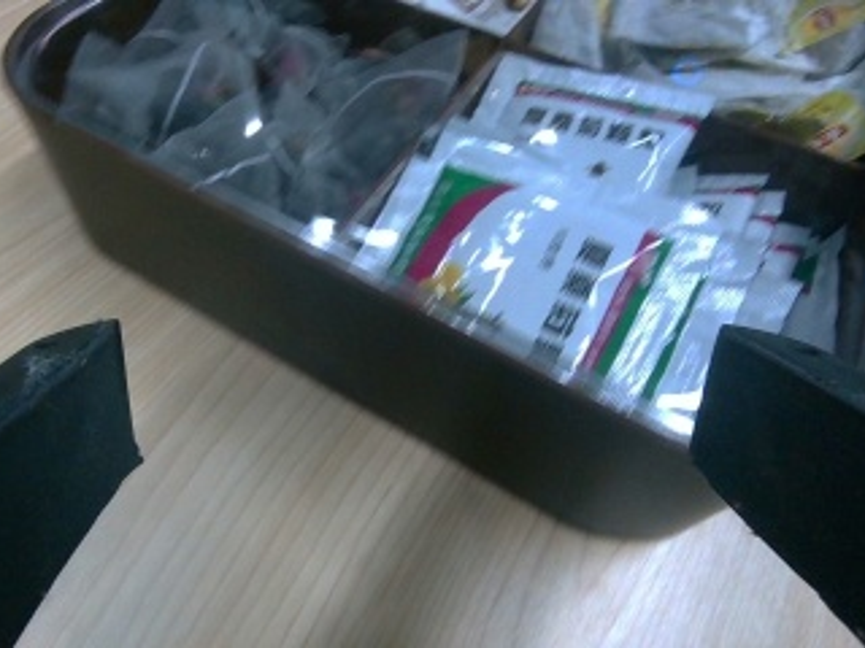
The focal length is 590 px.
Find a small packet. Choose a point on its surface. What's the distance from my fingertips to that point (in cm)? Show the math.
Where the fingertips would meet: at (407, 363), depth ≈ 11.4 cm
Small packet: at (612, 125), depth ≈ 18.1 cm
Forward = object depth − fingertip depth = 18.1 − 11.4 = 6.7 cm
Right of the fingertips ≈ 7.0 cm
Down from the fingertips ≈ -6.9 cm
Total distance = √(forward² + right² + down²) = √(6.7² + 7.0² + (-6.9)²) = 11.9 cm
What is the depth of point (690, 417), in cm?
13.9
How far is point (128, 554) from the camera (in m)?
0.158
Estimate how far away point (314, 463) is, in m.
0.174
